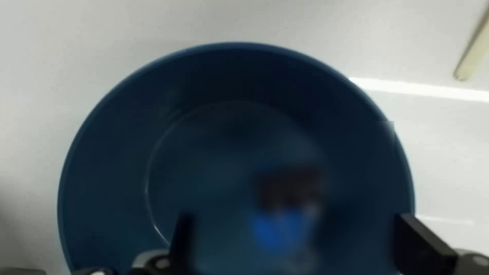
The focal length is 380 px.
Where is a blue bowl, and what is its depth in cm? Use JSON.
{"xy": [232, 110], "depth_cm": 22.9}
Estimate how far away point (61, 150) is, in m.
0.24
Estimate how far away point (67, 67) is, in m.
0.23
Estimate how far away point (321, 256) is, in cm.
24.0
